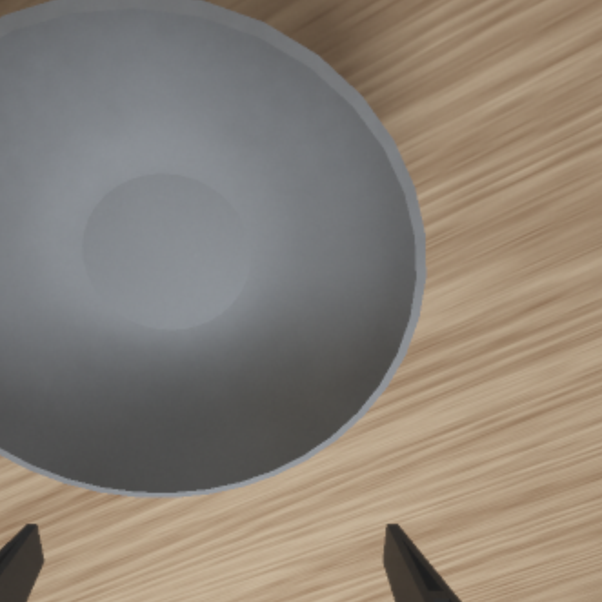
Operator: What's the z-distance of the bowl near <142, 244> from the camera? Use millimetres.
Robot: It's 175 millimetres away.
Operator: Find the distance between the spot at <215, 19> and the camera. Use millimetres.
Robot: It's about 107 millimetres away.
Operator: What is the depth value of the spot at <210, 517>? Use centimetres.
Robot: Somewhere near 26.3 centimetres.
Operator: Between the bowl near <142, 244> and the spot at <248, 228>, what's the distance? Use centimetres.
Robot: Looks like 4.1 centimetres.
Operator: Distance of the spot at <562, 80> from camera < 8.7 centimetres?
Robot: no
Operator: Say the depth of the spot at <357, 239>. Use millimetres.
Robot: 168 millimetres from the camera.
